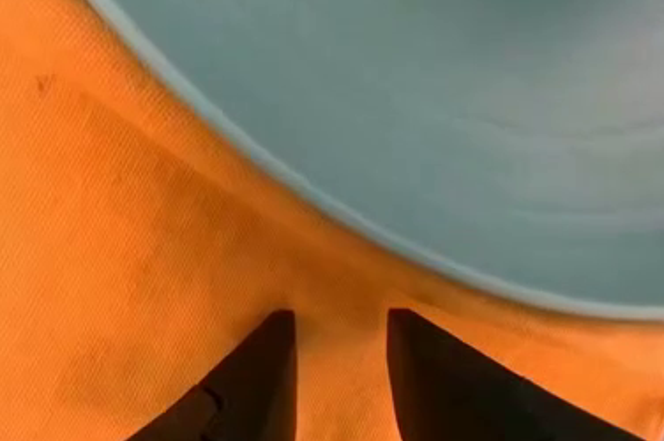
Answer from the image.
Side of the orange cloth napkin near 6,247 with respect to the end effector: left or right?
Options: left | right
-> left
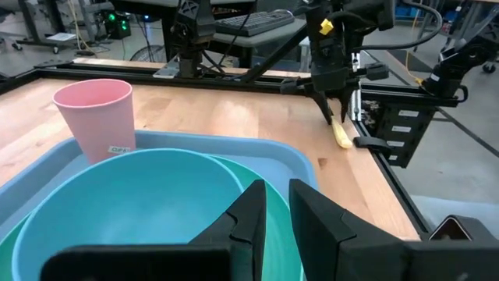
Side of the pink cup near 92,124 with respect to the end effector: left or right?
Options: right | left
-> left
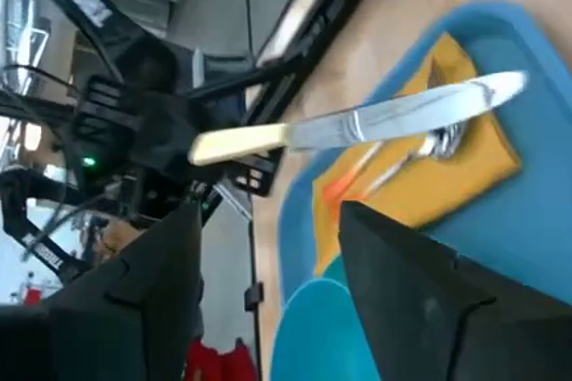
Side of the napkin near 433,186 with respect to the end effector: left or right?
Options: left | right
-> right
